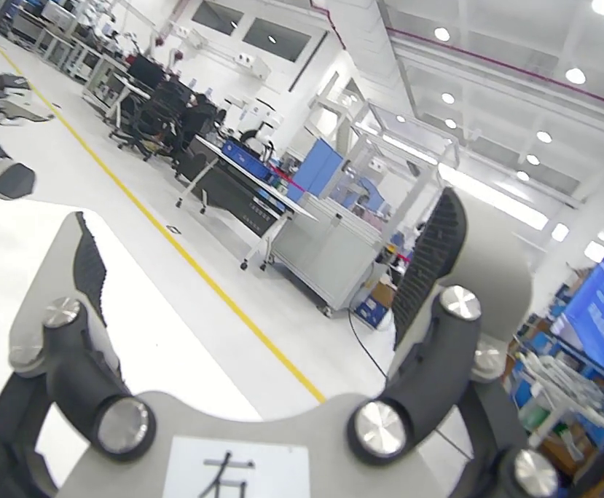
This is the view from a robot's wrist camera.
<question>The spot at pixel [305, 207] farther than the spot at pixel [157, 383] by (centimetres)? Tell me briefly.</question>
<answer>It's 294 cm deeper.</answer>
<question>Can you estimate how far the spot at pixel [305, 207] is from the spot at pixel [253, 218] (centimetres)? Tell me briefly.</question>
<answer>I'd say 55 cm.</answer>
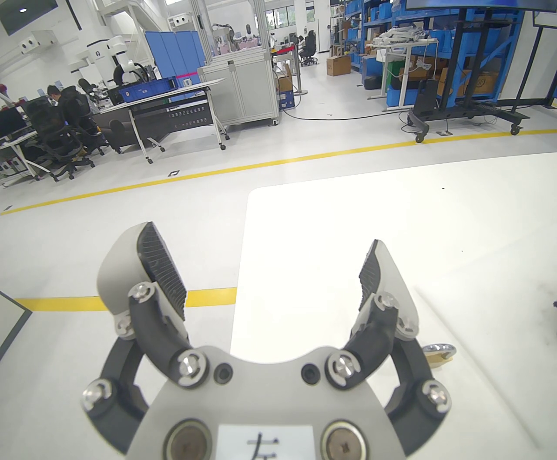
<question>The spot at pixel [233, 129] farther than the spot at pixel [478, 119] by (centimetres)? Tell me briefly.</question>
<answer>It's 93 cm deeper.</answer>
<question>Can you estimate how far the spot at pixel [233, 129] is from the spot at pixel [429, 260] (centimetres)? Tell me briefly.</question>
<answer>I'd say 317 cm.</answer>
